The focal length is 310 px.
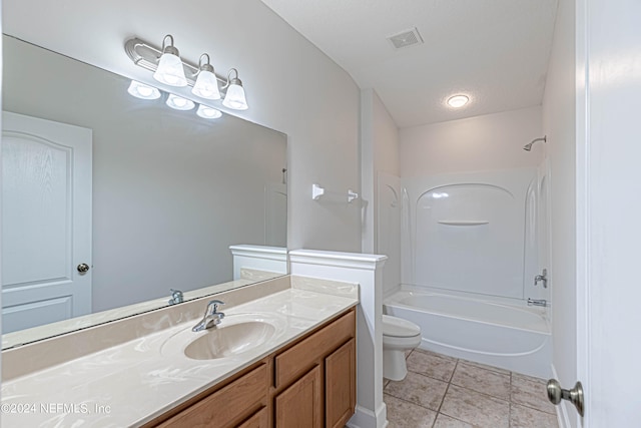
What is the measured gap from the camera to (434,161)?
374 centimetres

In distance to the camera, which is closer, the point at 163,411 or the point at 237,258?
the point at 163,411

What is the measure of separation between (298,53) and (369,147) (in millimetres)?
1178

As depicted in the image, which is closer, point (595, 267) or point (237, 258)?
point (595, 267)

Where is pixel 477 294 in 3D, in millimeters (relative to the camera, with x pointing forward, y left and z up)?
(3445, -1769, -904)

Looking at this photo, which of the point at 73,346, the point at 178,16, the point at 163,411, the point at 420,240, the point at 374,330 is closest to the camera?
the point at 163,411

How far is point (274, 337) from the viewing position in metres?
1.28

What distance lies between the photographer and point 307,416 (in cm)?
139

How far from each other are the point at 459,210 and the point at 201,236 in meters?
3.02

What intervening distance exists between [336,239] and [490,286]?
1.99m

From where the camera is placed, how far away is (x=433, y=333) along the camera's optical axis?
290 centimetres

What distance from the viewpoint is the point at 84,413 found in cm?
79

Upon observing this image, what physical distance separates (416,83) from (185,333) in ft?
9.46

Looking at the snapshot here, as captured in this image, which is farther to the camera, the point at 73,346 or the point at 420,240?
the point at 420,240

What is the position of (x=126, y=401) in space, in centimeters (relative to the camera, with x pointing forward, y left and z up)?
(84, 53, -51)

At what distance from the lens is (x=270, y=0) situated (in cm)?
195

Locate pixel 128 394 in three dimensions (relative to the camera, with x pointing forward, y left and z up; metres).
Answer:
(0.87, 0.54, -0.51)

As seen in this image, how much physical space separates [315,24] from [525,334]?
2915mm

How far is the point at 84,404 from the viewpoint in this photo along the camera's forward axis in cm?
82

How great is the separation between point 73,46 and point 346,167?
2.06m

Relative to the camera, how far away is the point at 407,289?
383 centimetres

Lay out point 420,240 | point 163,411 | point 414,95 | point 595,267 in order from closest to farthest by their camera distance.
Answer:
1. point 595,267
2. point 163,411
3. point 414,95
4. point 420,240

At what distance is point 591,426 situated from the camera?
0.58m
